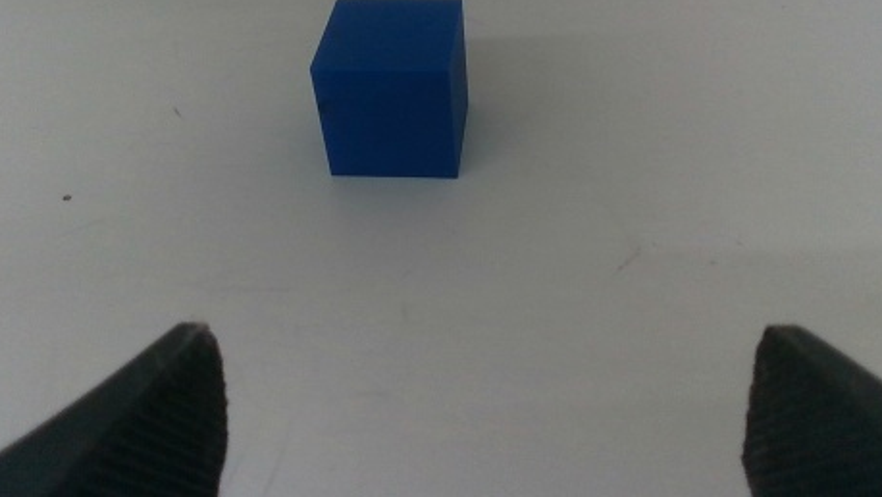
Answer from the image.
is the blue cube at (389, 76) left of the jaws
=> yes
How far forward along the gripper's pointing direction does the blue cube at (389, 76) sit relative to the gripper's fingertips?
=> Estimated 196 millimeters.
